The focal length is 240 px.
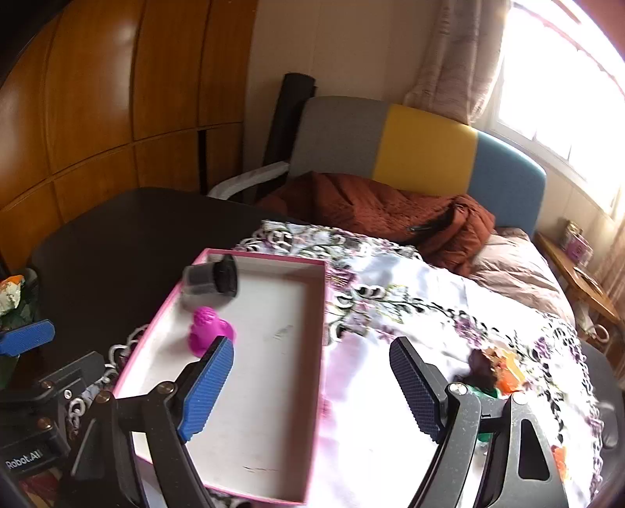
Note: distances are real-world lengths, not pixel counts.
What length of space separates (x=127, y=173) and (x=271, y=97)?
2.931 ft

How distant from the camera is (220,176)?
1.23 metres

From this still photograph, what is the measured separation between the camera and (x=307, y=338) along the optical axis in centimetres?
26.5

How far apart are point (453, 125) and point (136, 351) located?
3.613 feet

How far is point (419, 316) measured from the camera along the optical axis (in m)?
0.32

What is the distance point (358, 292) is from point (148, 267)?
34.8 cm

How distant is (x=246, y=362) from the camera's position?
0.763ft

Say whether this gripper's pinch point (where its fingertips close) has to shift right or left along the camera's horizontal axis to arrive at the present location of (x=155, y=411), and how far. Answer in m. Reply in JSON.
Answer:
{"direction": "left", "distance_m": 0.052}

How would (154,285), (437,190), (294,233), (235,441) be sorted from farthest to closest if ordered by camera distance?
1. (437,190)
2. (294,233)
3. (154,285)
4. (235,441)

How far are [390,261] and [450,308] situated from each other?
13.7 centimetres

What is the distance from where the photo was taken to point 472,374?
22.2 cm

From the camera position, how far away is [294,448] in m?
0.17

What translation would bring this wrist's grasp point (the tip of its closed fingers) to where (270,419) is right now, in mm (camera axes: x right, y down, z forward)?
(-38, 95, 57)

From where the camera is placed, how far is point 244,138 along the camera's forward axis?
1.30m

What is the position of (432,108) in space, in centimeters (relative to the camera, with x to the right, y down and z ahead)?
(52.6, -71.2, 75.7)

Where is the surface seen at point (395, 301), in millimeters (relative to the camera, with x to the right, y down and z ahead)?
(124, 41, 336)

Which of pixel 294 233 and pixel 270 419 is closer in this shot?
pixel 270 419

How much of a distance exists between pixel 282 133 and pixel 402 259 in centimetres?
91.9

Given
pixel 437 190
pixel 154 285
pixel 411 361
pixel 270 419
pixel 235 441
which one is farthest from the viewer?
pixel 437 190

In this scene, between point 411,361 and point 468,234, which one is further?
point 468,234

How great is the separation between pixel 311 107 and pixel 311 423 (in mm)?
1105

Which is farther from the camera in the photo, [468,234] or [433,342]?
[468,234]

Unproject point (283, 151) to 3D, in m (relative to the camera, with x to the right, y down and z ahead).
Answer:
(-0.134, -0.585, 1.041)

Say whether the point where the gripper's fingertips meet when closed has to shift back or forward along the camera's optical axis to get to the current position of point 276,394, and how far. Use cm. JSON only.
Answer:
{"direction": "forward", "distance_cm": 7.9}

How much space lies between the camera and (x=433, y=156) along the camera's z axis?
0.74 m

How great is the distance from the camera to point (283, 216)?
518mm

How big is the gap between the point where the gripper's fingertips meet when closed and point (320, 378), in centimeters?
9.0
